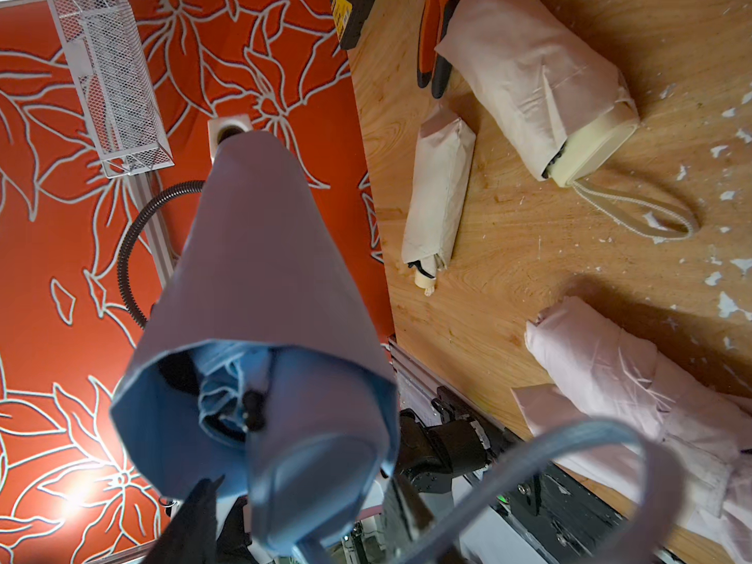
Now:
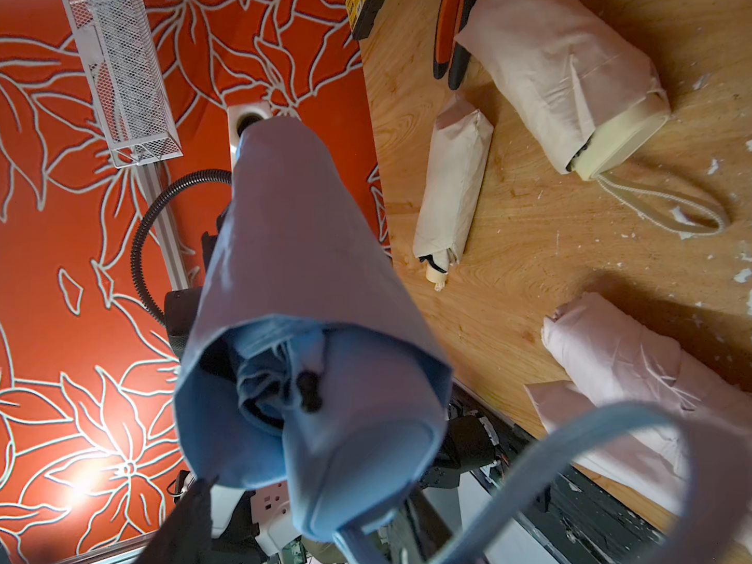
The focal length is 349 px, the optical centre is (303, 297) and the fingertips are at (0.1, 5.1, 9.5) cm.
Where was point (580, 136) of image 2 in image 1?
[553, 144]
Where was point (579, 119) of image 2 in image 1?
[552, 127]
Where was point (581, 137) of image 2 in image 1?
[555, 145]
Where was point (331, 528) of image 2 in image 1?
[290, 542]
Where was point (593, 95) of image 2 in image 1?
[565, 105]
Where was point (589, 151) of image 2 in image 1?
[563, 159]
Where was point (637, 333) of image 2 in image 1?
[615, 336]
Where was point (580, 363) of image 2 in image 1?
[561, 367]
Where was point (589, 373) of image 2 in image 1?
[570, 376]
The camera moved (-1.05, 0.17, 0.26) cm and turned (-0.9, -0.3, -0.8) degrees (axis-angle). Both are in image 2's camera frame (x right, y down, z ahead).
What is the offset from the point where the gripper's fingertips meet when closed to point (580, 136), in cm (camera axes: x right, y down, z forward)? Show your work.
Same point in image 1: (553, 144)
Lens distortion: small
With the camera's turn undone = (553, 144) rotated by (0.9, 0.3, 0.8) degrees = (560, 140)
Shift in x = 560 - 580 = -20 px
Pixels from centre = 560 - 303 = 257 px
Depth = (focal length × move right - pixels from centre × move ahead) / shift = (349 × (-1.05) - 257 × 0.26) / (-20) = (-366.45 - 66.82) / (-20) = -433.27 / (-20) = 21.7 cm
Right of the camera ≈ 17.3 cm
Down from the camera ≈ -9.3 cm
Offset = (right, down, depth) - fingertips = (17.3, -9.3, 21.7) - (0.1, 5.1, 9.5) = (17.2, -14.4, 12.2) cm
Between the fingers? no
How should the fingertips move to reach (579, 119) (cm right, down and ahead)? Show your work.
Same point in image 1: (552, 127)
Lens distortion: small
With the camera's turn undone = (552, 127) rotated by (0.9, 0.3, 0.8) degrees = (559, 123)
Shift in x = 559 - 579 = -20 px
Pixels from centre = 559 - 303 = 256 px
Depth = (focal length × move right - pixels from centre × move ahead) / shift = (349 × (-1.05) - 256 × 0.26) / (-20) = (-366.45 - 66.56) / (-20) = -433.01 / (-20) = 21.7 cm
Right of the camera ≈ 17.3 cm
Down from the camera ≈ -10.3 cm
Offset = (right, down, depth) - fingertips = (17.3, -10.3, 21.7) - (0.1, 5.1, 9.5) = (17.2, -15.4, 12.2) cm
Between the fingers? no
